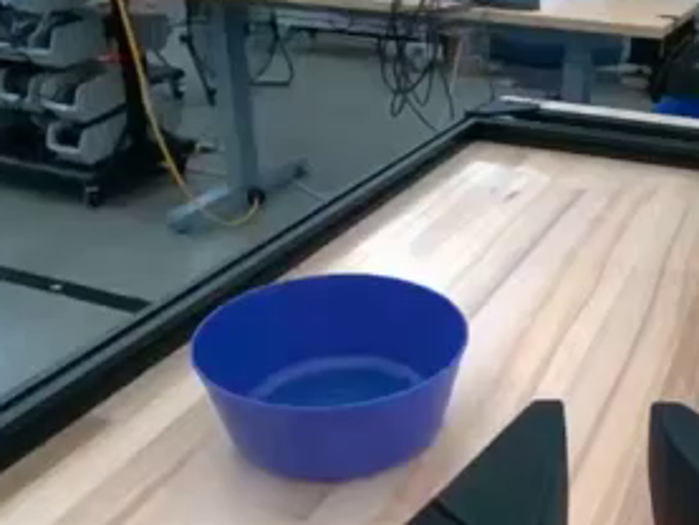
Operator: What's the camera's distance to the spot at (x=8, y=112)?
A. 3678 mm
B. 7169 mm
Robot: A
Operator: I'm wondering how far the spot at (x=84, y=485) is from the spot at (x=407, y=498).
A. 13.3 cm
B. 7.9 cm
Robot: A
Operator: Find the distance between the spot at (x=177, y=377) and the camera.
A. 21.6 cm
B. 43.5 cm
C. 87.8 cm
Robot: B
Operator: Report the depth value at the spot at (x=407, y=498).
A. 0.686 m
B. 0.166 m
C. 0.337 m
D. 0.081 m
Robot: C
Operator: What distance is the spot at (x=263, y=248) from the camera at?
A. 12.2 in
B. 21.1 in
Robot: B
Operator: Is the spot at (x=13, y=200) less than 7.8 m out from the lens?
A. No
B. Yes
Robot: B
